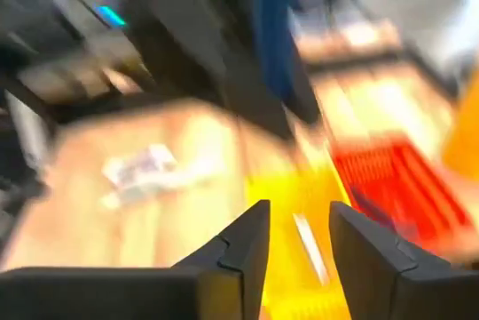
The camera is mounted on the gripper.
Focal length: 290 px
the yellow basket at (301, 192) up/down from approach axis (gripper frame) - down by 11.7 centimetres
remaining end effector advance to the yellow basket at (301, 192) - 24.9 centimetres
